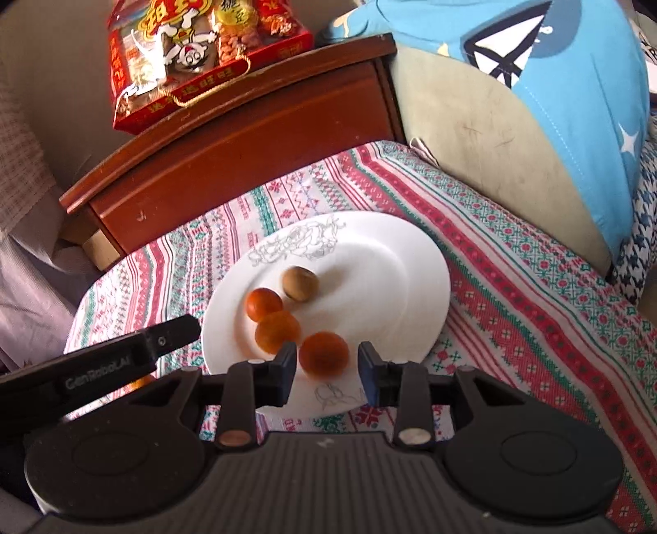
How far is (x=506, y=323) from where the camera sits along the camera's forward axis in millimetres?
181

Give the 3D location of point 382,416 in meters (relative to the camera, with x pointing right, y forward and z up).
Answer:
(0.035, 0.173, -0.087)

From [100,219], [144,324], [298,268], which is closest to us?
[298,268]

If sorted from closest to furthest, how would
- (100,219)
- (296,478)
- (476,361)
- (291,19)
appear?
(296,478), (476,361), (100,219), (291,19)

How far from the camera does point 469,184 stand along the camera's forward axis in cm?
32.9

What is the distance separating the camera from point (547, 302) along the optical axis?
0.579 feet

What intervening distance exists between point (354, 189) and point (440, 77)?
6.81 inches

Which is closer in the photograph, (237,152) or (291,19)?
(237,152)

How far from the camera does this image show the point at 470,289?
21.3 centimetres

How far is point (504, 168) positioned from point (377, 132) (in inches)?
8.27

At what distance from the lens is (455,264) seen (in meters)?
0.234

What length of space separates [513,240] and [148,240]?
459mm

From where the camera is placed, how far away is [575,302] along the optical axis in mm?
164

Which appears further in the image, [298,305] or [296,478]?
[298,305]

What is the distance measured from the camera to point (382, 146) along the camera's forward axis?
1.316 feet

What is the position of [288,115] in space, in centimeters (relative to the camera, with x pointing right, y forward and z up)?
(-4.9, 35.4, 20.8)

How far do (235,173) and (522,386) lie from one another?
1.294ft

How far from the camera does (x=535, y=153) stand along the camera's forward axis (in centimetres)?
19.6

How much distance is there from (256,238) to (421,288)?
0.215 meters

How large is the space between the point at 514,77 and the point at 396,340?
22.7 cm

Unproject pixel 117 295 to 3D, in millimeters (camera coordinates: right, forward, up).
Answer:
(-314, 384, -28)

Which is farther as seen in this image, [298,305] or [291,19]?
[291,19]

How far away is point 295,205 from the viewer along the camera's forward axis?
1.243ft
